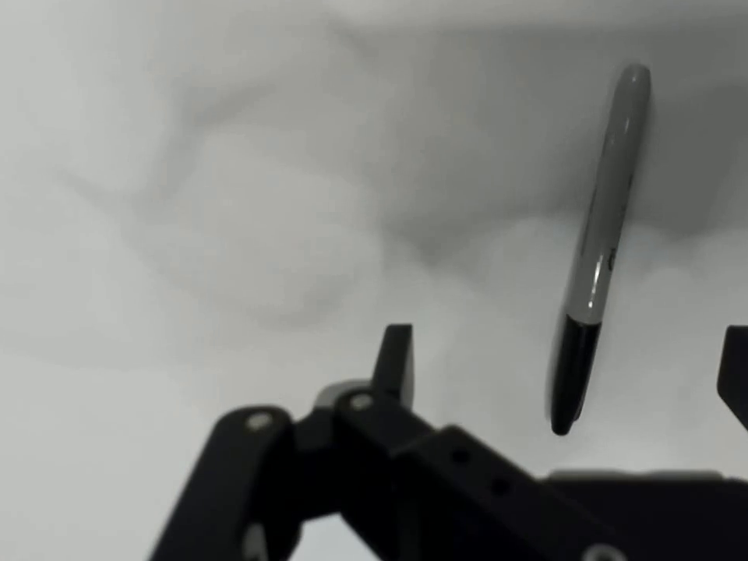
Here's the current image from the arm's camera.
i need the depth for the pen
In inches, please.

7.9

How wide do my fingers need to spread to hold the pen? In inches, please.

0.5

how long is the pen
In inches, please.

5.6

